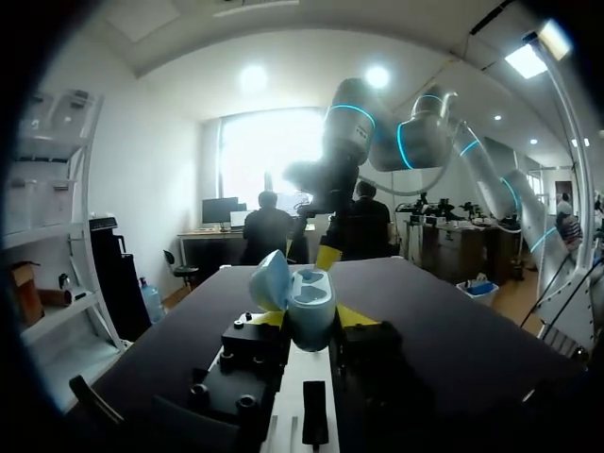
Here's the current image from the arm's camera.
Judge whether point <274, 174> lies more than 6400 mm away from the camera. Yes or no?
No.
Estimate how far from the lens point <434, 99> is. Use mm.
280 mm.
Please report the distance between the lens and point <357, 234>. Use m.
1.661 m.
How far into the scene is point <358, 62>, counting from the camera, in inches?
63.1 in.
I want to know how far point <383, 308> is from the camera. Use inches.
14.1 in.
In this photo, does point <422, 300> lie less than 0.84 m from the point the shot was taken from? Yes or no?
Yes.
